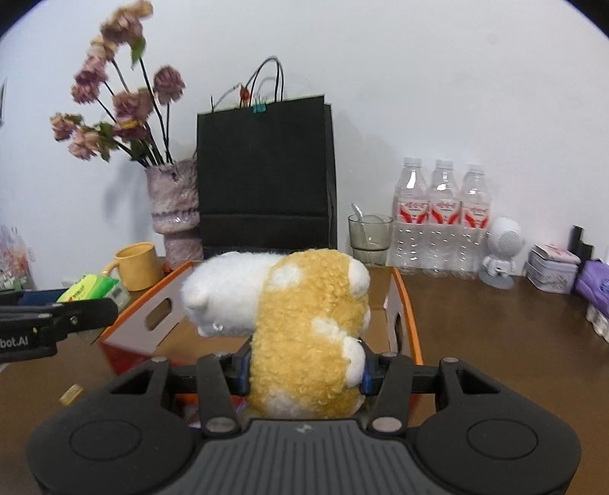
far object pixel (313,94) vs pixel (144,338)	pixel (313,94)
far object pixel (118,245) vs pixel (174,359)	pixel (118,245)
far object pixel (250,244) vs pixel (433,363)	pixel (250,244)
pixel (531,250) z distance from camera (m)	0.477
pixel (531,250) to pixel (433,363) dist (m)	0.417
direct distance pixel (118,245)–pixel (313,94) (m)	0.728
